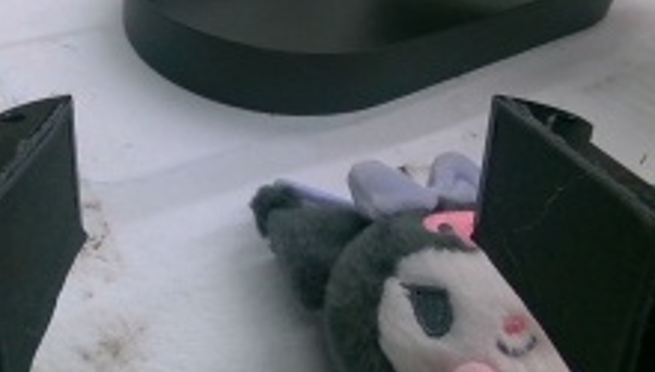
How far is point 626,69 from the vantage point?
334 mm

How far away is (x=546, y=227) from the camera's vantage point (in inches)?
3.85

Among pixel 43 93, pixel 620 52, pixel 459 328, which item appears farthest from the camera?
pixel 620 52

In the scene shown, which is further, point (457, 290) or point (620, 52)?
point (620, 52)

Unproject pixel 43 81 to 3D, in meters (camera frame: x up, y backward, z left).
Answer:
(0.043, -0.251, 0.118)

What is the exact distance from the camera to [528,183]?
0.102 m

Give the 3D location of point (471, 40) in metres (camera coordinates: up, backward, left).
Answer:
(0.064, -0.291, -0.062)

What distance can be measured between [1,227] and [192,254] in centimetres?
13.2

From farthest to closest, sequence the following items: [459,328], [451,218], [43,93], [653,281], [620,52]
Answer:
[620,52] > [43,93] > [451,218] > [459,328] > [653,281]

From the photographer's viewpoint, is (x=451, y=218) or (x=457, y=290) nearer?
(x=457, y=290)

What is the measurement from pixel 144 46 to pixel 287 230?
127 millimetres

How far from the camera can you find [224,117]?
0.255 metres

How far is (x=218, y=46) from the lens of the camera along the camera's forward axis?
0.243 meters

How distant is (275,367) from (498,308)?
0.218ft

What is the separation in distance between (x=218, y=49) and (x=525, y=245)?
0.169 meters

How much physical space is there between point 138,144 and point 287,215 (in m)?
0.077

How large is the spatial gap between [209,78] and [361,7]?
11.9 cm

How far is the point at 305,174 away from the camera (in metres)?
0.240

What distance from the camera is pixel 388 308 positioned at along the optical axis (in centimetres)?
14.7

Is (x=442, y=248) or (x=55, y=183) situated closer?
(x=55, y=183)

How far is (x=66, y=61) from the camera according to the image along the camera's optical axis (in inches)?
10.41

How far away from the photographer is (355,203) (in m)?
0.184

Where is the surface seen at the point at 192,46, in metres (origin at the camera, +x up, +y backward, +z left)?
(0.055, -0.248, 0.054)
